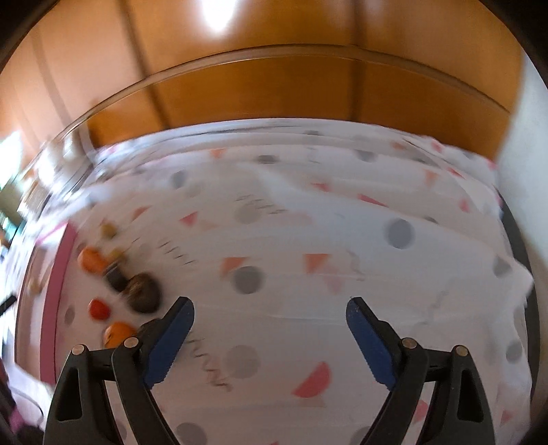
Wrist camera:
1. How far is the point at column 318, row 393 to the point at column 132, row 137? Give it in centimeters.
The point at column 318, row 393 and the point at column 132, row 137 are 60.4 centimetres apart.
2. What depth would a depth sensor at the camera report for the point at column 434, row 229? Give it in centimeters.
In camera coordinates, the point at column 434, row 229 has a depth of 16.1 centimetres.
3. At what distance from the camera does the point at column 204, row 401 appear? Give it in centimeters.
From the lens, the point at column 204, row 401 is about 13.8 centimetres away.
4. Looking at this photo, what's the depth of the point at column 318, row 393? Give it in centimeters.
The point at column 318, row 393 appears at a camera distance of 13.7 centimetres.
